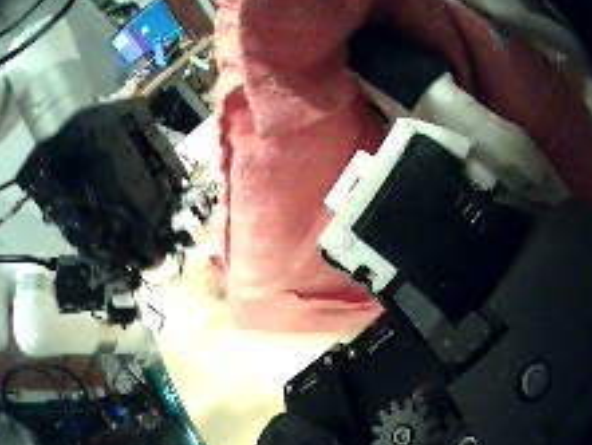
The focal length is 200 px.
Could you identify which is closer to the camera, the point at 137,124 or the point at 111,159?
the point at 111,159

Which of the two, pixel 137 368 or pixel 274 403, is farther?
pixel 137 368

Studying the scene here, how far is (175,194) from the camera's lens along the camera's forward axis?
17.1 cm

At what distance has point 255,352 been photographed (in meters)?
0.274

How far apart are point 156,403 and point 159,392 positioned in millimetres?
38

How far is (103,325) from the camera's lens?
23.8cm

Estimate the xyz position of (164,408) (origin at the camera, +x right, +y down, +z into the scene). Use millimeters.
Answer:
(-296, 441, 287)

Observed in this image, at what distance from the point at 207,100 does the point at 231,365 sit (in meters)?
2.723

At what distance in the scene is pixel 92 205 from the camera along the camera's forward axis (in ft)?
0.349

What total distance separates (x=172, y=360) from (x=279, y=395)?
0.739 feet

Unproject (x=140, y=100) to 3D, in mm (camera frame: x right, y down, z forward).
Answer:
(-161, -138, 158)

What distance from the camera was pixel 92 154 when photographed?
9.5 centimetres

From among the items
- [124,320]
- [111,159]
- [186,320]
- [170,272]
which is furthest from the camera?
[170,272]

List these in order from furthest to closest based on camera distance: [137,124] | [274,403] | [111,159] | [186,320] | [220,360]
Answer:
[186,320]
[220,360]
[274,403]
[137,124]
[111,159]

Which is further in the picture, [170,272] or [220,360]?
[170,272]

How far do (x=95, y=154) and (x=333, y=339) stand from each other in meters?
0.337

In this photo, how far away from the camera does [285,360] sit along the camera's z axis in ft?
0.855

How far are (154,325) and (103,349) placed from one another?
12.4 centimetres

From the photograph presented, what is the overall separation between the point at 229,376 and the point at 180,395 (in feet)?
0.425

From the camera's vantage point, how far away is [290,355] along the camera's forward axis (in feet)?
0.861

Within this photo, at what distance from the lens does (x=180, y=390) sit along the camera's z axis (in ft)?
0.865

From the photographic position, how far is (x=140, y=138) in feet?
0.485

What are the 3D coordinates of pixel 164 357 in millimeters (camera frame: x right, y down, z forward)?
(-258, 273, 297)
